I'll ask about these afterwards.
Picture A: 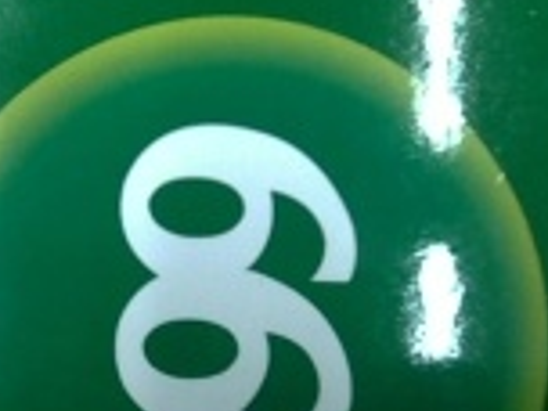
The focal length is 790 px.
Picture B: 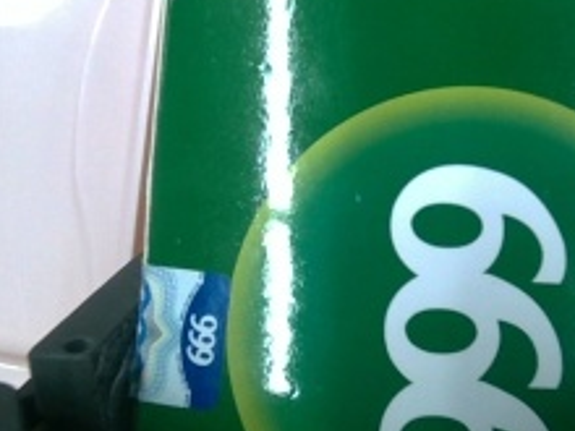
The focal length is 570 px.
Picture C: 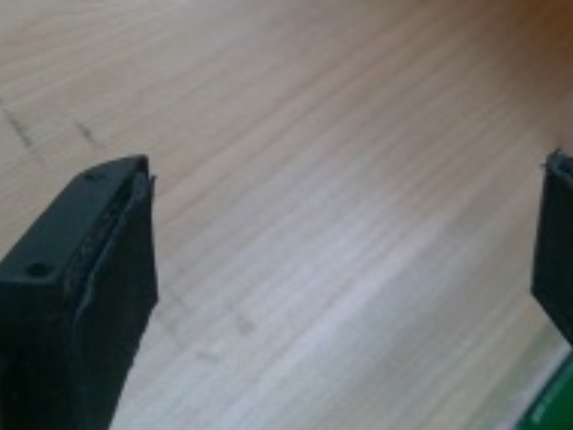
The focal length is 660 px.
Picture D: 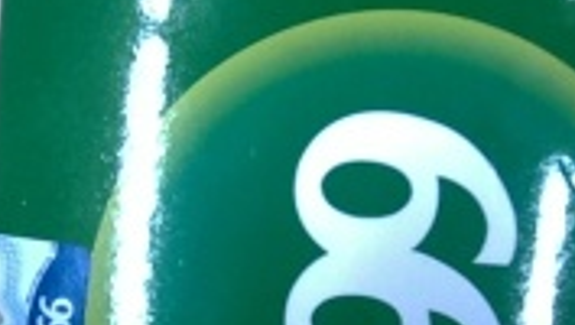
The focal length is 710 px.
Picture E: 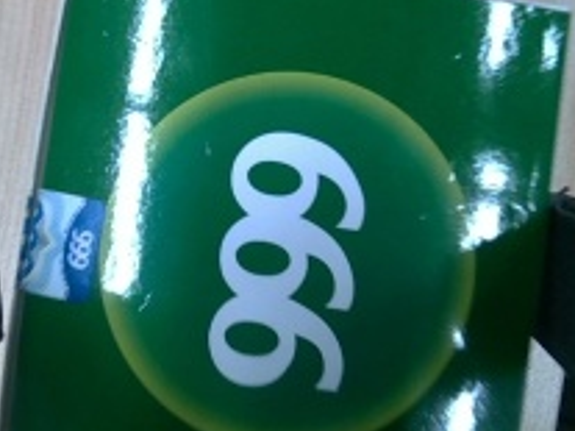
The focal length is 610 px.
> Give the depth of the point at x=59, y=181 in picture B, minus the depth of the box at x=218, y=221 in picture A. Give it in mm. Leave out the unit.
214
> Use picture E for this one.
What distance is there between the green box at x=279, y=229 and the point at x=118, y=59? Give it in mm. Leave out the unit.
33
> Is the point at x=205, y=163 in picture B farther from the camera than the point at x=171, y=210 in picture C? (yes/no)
No
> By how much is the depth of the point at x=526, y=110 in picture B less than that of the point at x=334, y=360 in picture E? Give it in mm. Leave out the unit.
21
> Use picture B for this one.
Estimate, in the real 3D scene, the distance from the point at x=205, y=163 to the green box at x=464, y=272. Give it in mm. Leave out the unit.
35
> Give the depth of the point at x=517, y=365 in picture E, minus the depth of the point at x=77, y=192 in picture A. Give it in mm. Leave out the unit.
20
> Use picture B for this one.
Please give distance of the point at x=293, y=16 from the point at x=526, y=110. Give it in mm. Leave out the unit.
31
